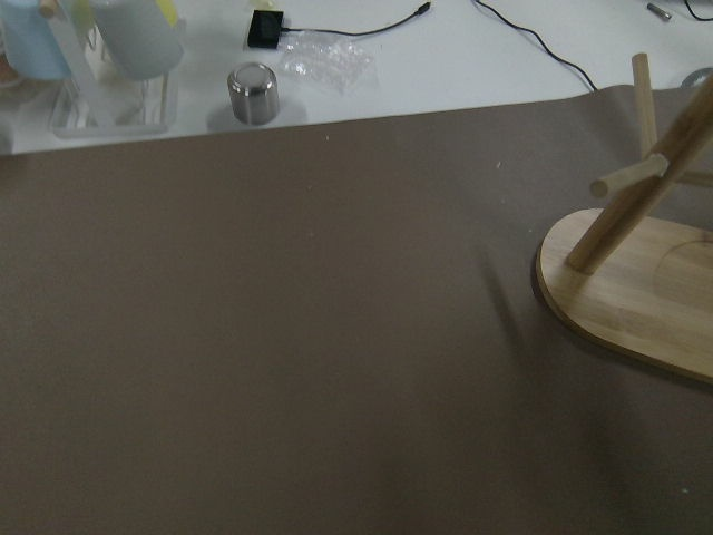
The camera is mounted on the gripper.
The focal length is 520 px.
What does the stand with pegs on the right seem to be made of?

Light-coloured wood

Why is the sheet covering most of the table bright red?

The sheet isn't bright red; it is a dull brown.

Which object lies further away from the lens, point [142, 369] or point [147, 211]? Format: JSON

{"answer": "point [147, 211]"}

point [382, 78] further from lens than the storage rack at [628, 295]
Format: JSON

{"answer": true}

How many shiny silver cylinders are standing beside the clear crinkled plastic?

Just one

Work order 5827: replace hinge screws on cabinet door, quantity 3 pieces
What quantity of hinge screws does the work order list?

The work order lists 3 pieces.

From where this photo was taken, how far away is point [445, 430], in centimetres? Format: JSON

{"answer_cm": 35.4}

